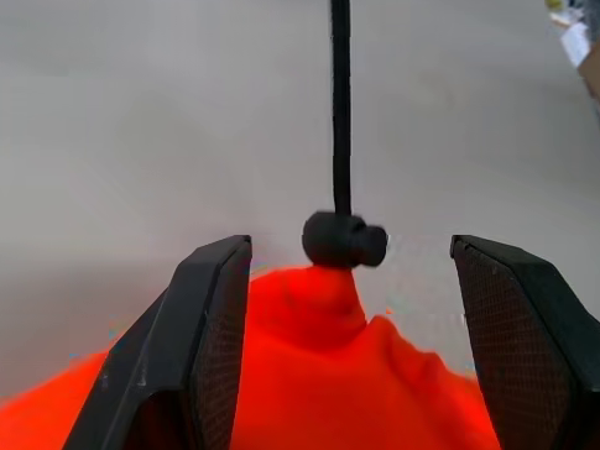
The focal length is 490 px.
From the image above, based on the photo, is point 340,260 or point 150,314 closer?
point 150,314

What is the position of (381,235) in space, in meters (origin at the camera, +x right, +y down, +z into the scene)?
(0.018, 0.002, 0.110)

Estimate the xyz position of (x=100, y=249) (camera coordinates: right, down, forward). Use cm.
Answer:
(-5.4, 0.7, 13.4)

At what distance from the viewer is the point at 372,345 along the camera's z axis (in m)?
0.13

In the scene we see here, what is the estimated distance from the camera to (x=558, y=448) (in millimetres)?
64

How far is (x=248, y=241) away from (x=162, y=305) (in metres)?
0.04

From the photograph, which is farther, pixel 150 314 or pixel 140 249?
pixel 140 249

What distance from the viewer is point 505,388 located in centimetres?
7.9

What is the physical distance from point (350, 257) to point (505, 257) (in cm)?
3.3

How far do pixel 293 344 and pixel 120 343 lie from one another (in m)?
0.06

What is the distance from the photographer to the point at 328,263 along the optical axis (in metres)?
0.11

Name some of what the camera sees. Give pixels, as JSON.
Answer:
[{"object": "black cord stopper", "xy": [343, 240]}]

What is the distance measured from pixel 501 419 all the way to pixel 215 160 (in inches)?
4.54

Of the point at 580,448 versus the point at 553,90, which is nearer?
the point at 580,448

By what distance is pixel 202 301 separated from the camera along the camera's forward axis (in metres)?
0.07

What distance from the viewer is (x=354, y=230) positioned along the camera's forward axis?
0.346 feet

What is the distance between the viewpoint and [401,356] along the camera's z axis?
129 millimetres

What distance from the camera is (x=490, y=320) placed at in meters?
0.09
